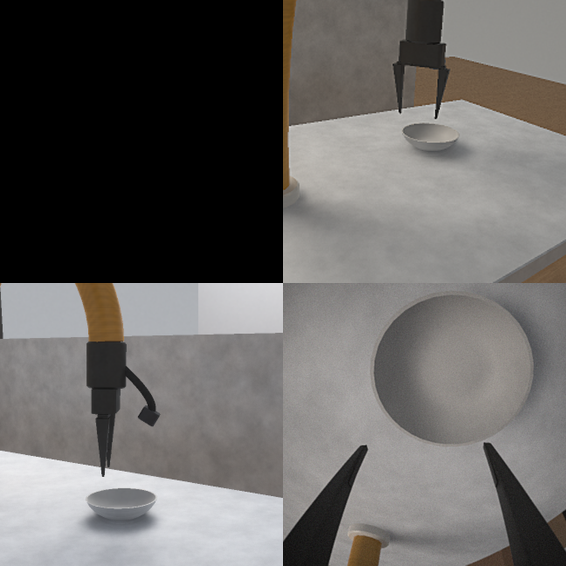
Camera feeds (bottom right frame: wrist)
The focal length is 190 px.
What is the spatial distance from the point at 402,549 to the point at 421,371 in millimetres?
425

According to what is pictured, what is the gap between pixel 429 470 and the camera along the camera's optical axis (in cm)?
22.7

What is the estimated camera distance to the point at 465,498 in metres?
0.257

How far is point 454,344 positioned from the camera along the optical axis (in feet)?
0.473

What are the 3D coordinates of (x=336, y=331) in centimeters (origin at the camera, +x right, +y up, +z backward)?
(-8.2, 8.4, -14.3)

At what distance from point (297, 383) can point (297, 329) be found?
0.194 feet

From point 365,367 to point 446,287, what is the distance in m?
0.100

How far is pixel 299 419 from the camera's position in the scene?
196 millimetres

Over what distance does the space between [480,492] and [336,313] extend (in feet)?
0.915

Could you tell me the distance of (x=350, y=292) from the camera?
125 millimetres

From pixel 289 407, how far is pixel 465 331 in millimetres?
212

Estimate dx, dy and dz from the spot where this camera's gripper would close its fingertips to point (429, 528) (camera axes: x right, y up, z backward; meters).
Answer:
(0.007, -0.182, -0.199)

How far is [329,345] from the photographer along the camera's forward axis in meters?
0.150

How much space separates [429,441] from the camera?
0.163 metres

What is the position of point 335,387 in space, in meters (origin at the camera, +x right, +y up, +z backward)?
(-0.091, 0.037, -0.173)

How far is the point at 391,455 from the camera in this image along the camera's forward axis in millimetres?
216

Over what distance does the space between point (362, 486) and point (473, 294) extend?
263 millimetres

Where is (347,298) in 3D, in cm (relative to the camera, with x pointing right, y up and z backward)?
(-6.9, 10.9, -12.7)

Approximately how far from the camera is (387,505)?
0.275 meters
